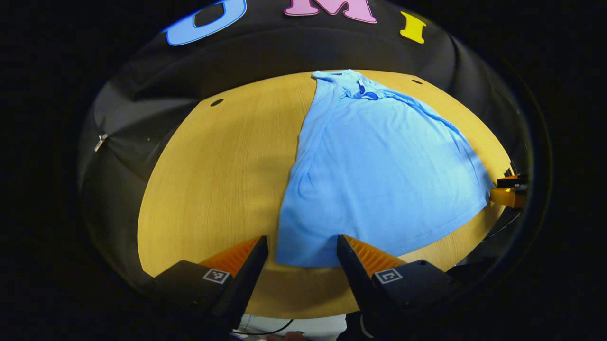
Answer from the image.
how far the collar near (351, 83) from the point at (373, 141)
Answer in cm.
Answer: About 29.0 cm
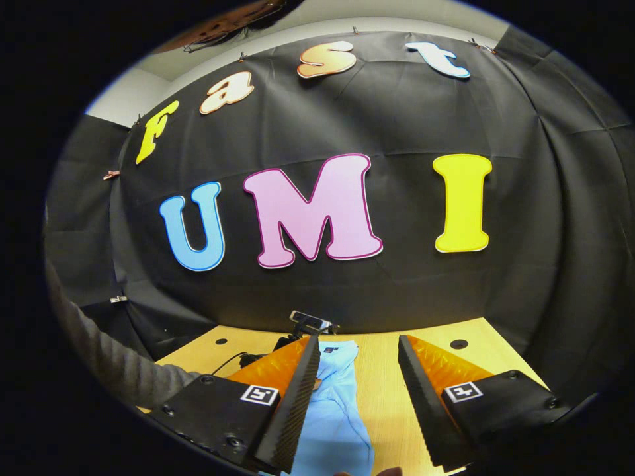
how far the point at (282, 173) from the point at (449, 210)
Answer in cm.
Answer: About 45.8 cm
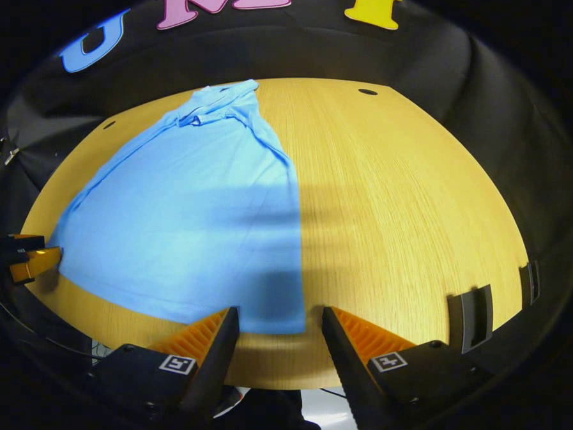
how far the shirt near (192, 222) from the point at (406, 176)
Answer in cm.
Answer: About 24.3 cm
